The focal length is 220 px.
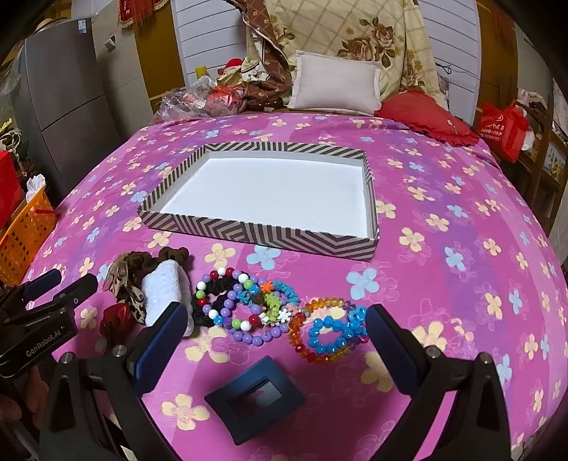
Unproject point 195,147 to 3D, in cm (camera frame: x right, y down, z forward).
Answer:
(-21.0, -25.4, 51.4)

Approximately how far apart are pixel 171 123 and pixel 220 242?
78.3 centimetres

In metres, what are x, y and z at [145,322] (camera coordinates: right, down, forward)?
(-0.138, 0.086, 0.192)

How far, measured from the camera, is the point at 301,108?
80.0 centimetres

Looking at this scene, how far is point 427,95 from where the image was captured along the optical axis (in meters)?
0.630

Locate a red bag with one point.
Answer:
(504, 128)

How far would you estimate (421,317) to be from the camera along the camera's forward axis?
0.570ft

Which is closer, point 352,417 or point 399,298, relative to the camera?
point 352,417

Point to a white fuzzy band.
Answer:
(163, 291)

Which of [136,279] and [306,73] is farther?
[306,73]

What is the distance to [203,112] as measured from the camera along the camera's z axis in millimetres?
822

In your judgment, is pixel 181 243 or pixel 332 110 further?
pixel 332 110

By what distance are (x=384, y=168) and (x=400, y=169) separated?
0.038m

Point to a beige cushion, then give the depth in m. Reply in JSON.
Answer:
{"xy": [333, 84], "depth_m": 0.728}

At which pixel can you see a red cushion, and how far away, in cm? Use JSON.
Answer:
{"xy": [425, 115], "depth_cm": 52.0}

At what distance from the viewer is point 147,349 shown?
67mm

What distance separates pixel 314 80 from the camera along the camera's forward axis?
753mm

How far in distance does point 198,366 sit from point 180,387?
0.092ft

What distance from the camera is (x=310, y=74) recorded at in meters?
0.759

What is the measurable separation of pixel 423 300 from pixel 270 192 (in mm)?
259

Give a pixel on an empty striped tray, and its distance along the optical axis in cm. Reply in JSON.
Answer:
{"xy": [256, 235], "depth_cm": 24.5}

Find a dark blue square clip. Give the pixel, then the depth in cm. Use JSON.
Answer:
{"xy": [253, 399], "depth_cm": 14.6}

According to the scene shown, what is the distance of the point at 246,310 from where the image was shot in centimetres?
20.4
